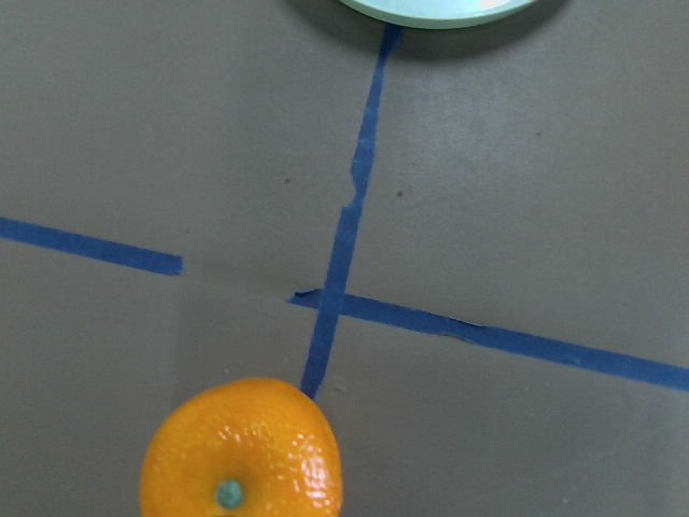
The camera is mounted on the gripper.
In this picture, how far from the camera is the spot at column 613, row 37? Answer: 25.3 cm
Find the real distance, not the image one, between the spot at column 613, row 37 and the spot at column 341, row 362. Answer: 21.3 cm
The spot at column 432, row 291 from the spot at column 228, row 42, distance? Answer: 16.4 cm
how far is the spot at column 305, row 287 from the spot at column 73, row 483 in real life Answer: 13.4 cm
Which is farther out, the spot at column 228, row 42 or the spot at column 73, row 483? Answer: the spot at column 228, row 42
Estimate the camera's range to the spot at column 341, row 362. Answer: 22.7 cm
